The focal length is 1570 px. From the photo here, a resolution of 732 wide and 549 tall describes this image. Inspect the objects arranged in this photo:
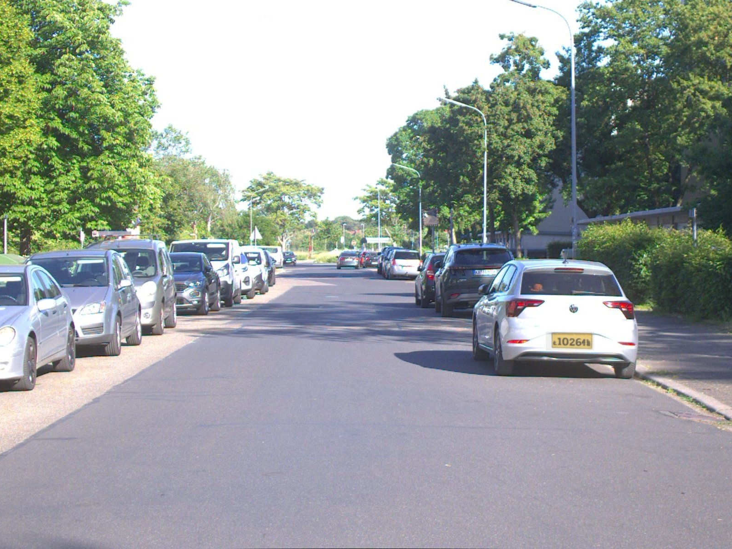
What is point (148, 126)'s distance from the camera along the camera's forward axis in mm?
49022

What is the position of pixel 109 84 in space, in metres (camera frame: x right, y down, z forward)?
(-7.78, -5.72, 47.45)

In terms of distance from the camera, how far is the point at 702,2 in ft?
259

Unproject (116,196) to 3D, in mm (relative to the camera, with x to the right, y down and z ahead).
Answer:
(-7726, -2407, 48482)

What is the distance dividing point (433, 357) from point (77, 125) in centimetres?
2832

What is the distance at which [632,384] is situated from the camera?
1853 centimetres

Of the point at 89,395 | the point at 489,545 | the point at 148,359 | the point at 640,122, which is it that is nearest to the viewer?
the point at 489,545

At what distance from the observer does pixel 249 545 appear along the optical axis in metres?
8.20

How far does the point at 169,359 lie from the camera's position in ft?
72.0

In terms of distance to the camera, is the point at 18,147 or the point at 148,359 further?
the point at 18,147

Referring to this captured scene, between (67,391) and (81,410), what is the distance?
2.08 metres

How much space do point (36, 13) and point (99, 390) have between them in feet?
114

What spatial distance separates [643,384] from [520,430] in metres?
5.45

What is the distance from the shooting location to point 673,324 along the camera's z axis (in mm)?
29415

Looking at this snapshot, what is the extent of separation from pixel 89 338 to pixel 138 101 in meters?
28.2

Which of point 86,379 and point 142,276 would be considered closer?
point 86,379

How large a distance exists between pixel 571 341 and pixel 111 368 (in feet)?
19.9

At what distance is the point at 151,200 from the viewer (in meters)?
48.9

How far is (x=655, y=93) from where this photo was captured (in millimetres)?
79519

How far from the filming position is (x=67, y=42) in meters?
48.3

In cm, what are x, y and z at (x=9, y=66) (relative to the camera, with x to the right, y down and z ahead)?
(-951, -553, 4179)

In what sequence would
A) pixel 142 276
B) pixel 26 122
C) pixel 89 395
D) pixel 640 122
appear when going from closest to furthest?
pixel 89 395 → pixel 142 276 → pixel 26 122 → pixel 640 122
